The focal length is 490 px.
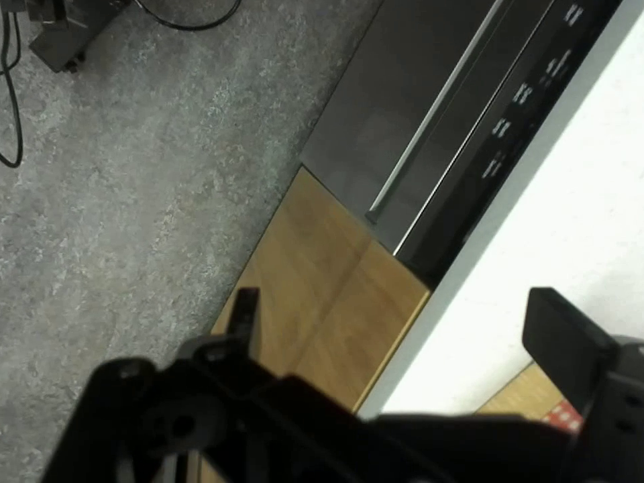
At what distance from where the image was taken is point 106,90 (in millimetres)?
1042

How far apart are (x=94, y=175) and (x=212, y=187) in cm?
26.5

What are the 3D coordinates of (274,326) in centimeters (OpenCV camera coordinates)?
(-7.2, 12.7, 73.2)

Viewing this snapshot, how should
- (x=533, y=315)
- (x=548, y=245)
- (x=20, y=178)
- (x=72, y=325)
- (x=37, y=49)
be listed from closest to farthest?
(x=533, y=315)
(x=548, y=245)
(x=37, y=49)
(x=20, y=178)
(x=72, y=325)

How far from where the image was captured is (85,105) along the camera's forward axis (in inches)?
41.06

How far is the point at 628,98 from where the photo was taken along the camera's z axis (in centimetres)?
36.2

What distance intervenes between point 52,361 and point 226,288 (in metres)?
0.473

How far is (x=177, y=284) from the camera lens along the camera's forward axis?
120.1cm

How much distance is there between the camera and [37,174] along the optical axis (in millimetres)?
1062

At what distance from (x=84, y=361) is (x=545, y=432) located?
1.324 meters

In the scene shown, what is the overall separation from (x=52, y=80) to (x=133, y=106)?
170 millimetres

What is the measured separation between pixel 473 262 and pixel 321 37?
2.839 feet

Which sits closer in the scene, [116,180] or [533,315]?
[533,315]

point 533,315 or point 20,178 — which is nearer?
point 533,315

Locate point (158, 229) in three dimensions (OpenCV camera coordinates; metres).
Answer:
(-0.389, -0.030, 1.151)

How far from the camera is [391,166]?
0.535 m

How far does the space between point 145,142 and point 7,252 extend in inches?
16.11

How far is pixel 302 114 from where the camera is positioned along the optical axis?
1.139 metres

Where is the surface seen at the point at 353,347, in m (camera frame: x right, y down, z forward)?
(0.030, 0.103, 0.481)

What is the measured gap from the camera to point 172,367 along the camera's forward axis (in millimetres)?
118

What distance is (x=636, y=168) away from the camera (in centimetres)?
37.9

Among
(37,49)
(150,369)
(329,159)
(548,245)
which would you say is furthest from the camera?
(37,49)

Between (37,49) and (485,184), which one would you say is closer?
(485,184)
